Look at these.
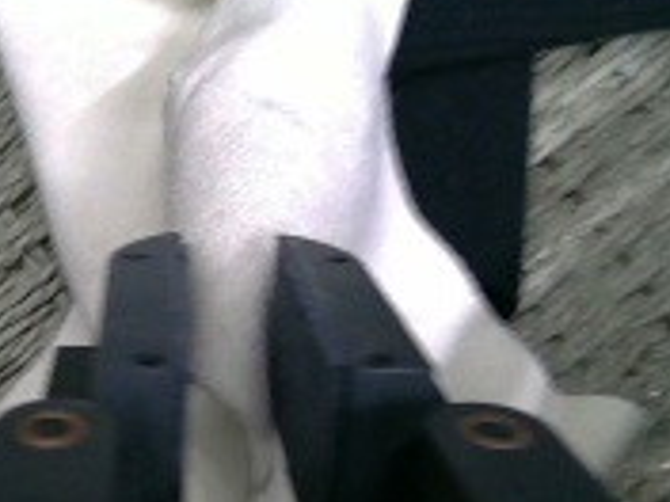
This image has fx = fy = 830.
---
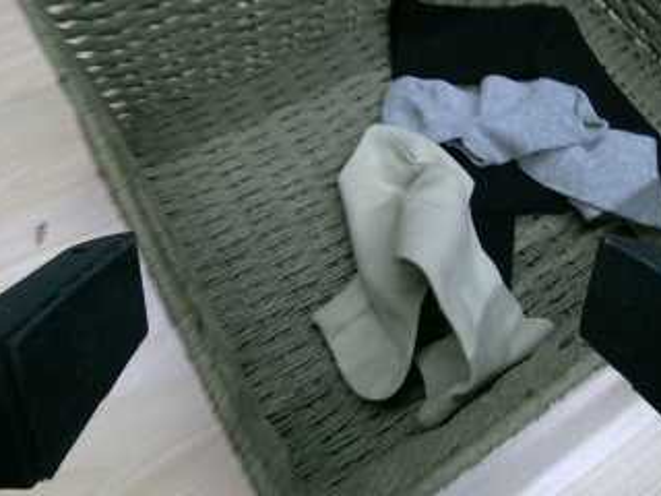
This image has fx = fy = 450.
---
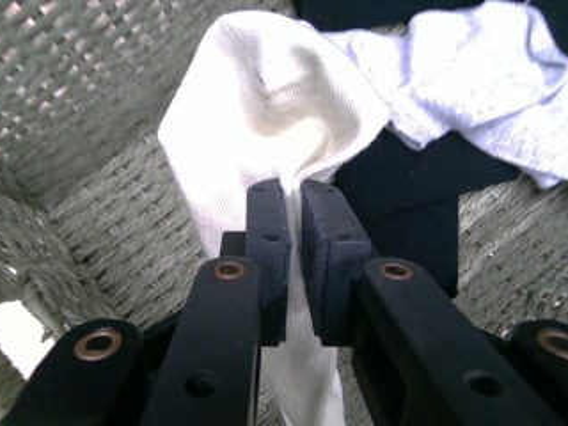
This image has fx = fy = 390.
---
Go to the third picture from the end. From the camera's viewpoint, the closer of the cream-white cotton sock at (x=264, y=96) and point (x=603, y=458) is the cream-white cotton sock at (x=264, y=96).
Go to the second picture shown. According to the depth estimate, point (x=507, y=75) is 31.7 centimeters from the camera.
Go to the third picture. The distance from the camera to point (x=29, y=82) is 18.2 centimeters.
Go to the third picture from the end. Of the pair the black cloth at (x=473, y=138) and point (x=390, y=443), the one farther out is the black cloth at (x=473, y=138).
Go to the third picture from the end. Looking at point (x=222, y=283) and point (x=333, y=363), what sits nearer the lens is point (x=333, y=363).
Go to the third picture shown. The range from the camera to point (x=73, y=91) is 21.0 centimeters.
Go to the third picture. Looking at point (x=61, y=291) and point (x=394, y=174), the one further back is point (x=394, y=174).
